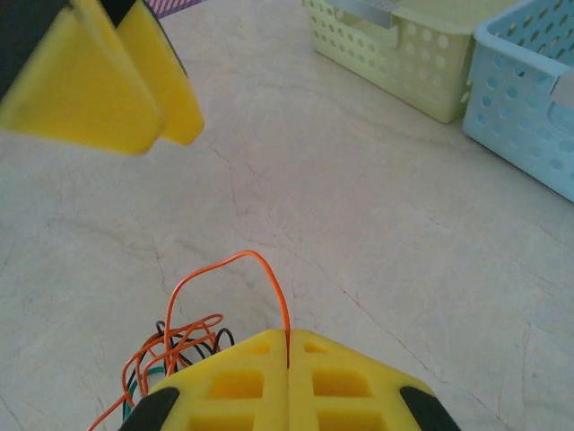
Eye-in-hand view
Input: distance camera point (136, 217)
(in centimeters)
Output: 28.9 centimetres
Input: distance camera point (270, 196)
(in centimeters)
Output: 27.8 centimetres
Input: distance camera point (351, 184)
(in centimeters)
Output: 27.1 centimetres
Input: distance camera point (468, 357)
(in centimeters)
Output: 18.6 centimetres
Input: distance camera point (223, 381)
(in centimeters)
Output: 7.2 centimetres
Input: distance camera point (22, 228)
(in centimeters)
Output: 30.3 centimetres
